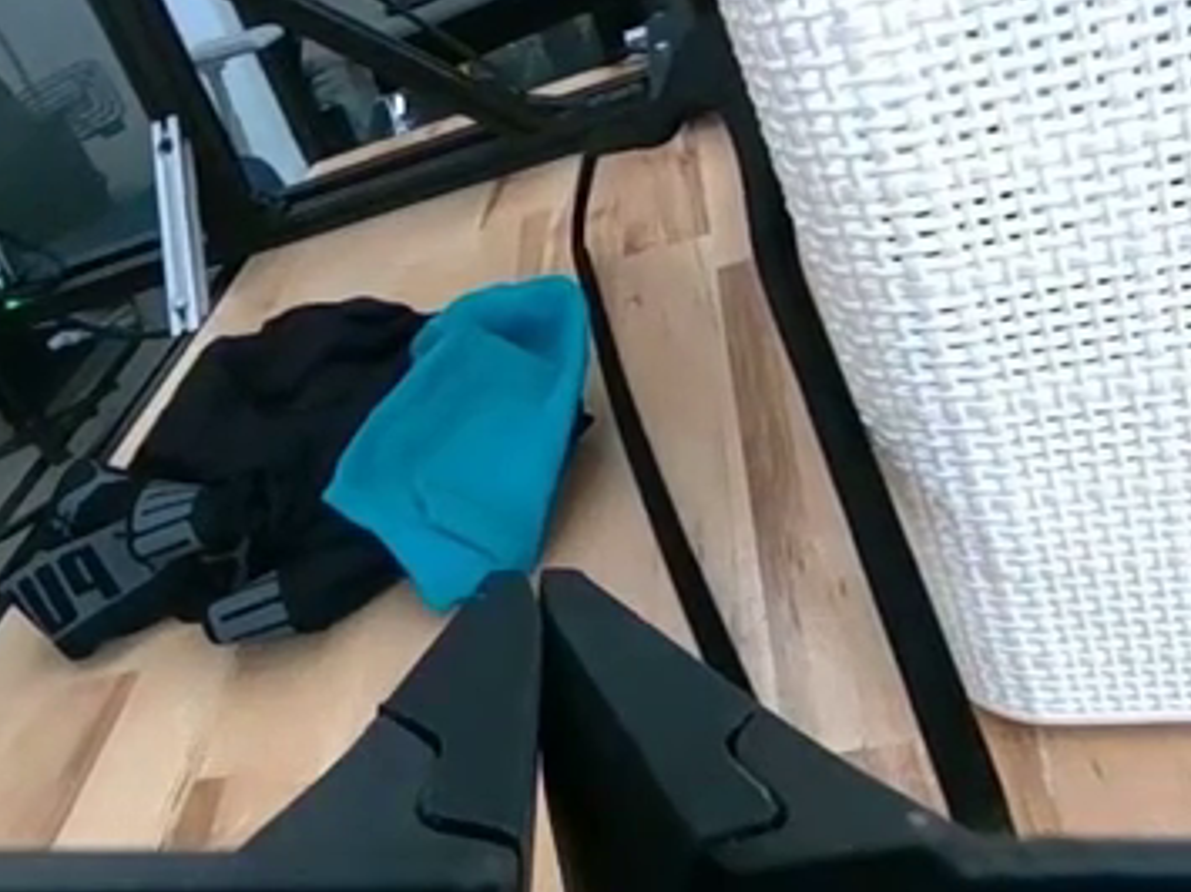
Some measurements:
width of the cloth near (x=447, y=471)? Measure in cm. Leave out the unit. 6.6
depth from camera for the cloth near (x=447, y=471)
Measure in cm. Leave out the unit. 37.9
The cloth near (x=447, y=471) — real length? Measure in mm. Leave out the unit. 120
